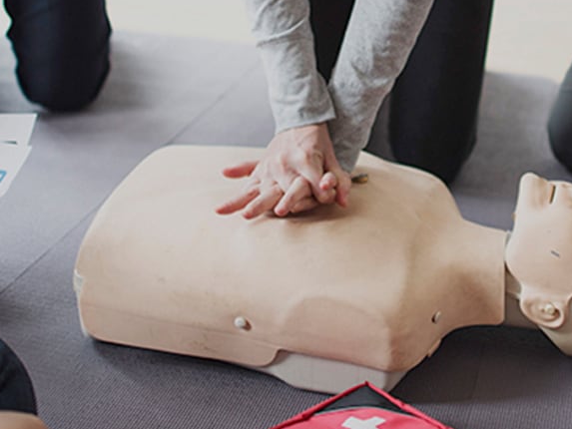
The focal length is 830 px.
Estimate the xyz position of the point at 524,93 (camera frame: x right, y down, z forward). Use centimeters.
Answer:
(58, -30, 204)

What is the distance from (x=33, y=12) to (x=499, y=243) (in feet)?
3.97

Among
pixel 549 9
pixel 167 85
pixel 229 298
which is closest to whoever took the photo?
pixel 229 298

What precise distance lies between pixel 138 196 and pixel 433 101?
0.67m

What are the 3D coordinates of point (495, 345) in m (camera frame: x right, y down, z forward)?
(0.31, 0.19, 1.24)

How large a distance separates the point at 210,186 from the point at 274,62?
0.21 meters

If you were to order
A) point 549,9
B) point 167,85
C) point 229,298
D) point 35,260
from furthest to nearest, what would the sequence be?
1. point 549,9
2. point 167,85
3. point 35,260
4. point 229,298

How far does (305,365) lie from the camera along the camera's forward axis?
1.12 meters

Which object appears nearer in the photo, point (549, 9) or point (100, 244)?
point (100, 244)

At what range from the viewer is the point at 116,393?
44.9 inches

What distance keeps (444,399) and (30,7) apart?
128 cm

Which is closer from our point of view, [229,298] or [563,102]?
[229,298]

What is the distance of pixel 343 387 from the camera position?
1.12m

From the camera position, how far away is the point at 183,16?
253cm

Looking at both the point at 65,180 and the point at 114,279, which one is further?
the point at 65,180

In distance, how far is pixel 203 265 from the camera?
1107mm

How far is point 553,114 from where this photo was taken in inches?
68.0

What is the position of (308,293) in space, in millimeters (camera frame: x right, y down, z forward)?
(29, 101, 1060)

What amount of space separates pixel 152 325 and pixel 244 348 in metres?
0.13

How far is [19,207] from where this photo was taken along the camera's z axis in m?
1.57

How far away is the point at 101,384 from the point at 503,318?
572mm

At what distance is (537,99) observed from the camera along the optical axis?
2.02 m

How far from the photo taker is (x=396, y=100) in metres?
1.67
